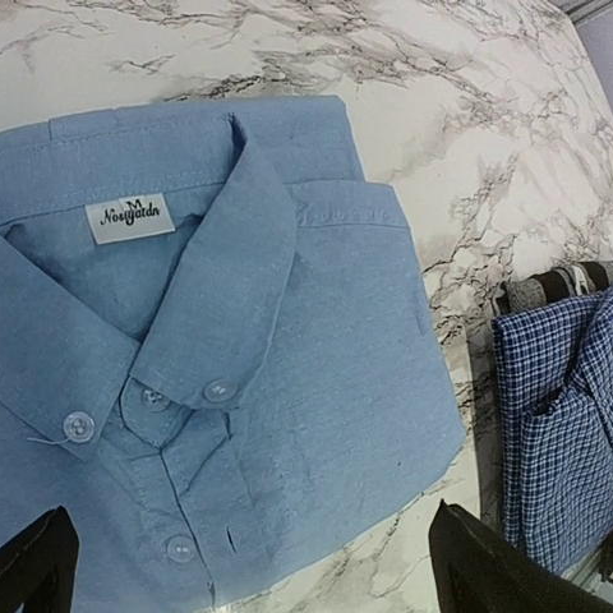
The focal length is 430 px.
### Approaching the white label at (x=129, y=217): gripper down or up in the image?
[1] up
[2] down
1

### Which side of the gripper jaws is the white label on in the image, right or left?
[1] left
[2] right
1

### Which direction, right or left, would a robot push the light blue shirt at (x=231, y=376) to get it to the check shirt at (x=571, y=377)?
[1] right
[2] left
1

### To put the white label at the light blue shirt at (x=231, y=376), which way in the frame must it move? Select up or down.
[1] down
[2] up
1

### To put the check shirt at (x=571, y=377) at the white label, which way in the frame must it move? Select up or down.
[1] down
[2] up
2

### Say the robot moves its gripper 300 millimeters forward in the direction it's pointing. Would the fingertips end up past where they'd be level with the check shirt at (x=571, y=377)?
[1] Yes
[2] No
1

